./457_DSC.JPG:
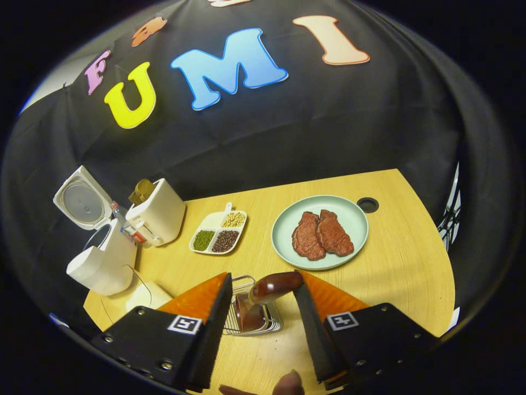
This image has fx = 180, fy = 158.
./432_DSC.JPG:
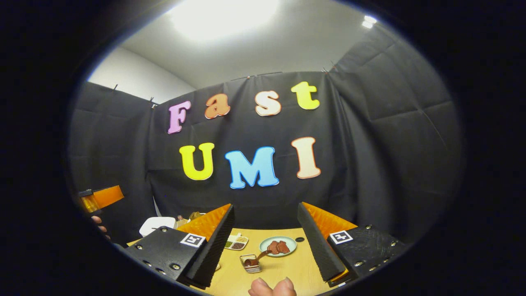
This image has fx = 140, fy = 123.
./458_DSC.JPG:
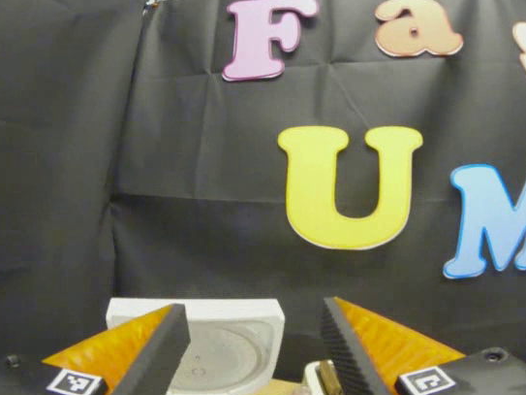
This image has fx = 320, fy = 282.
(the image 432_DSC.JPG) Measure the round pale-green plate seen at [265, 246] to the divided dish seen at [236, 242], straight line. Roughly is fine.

My estimate is 18 cm.

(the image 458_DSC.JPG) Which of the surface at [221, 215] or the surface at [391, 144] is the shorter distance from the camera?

The closer one is the surface at [391, 144].

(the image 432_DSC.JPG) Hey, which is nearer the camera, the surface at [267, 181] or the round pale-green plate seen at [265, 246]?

Should be the round pale-green plate seen at [265, 246].

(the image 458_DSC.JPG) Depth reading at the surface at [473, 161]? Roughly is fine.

Maybe 67 cm.

